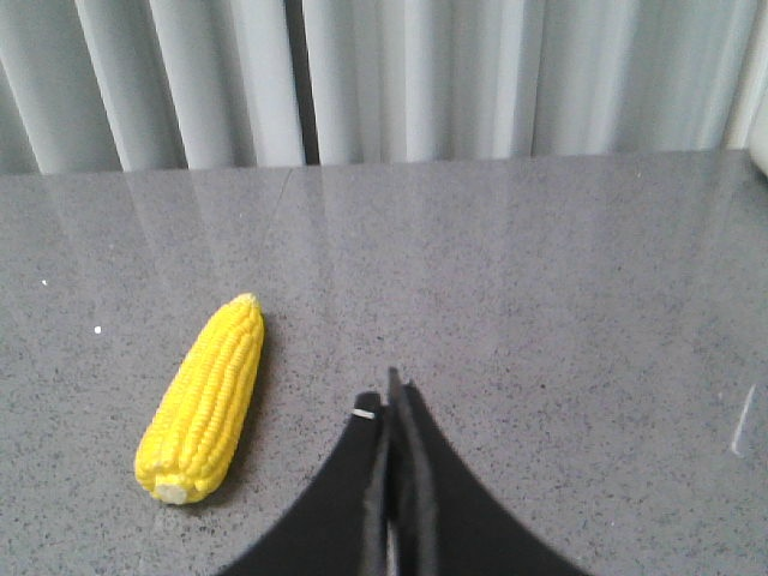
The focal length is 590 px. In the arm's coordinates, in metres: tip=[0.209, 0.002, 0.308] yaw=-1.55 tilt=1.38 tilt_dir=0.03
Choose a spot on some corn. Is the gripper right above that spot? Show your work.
Corn: pixel (185, 453)
Spot straight below the gripper: below the image
Offset right in the image ≈ -0.122 m
Offset up in the image ≈ 0.142 m
Image right, in the arm's axes = (cos(yaw), sin(yaw)) = (cos(-1.55), sin(-1.55)) = (0.021, -1.000)
Image up, in the arm's axes = (-sin(yaw), cos(yaw)) = (1.000, 0.021)
Move = offset right × image right + offset up × image up = -0.122 × (0.021, -1.000) + 0.142 × (1.000, 0.021) = (0.139, 0.125) m
Goal = tip + move = (0.209, 0.002) + (0.139, 0.125) = (0.348, 0.127) m
Distance to move = √(0.139² + 0.125²) = 0.187 m
Lined up (within 0.02 m)? 0.187 ≥ 0.02, so no
